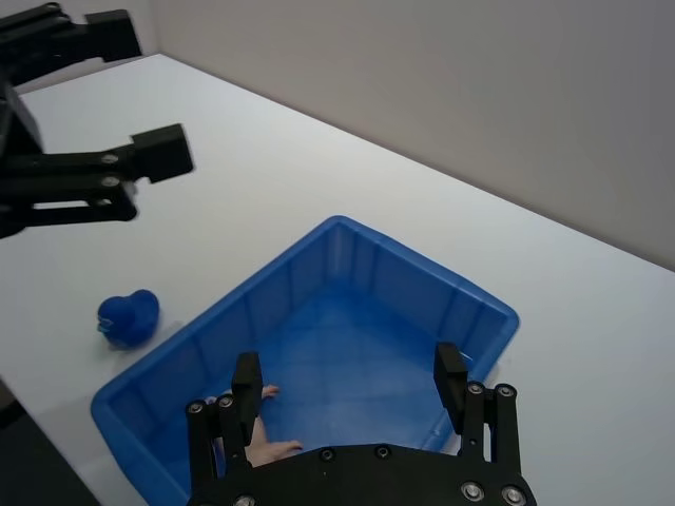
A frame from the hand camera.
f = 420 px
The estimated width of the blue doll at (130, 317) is 4.7 cm.
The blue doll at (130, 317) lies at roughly 33.9 cm from the camera.
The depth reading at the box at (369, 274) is 38.0 cm.
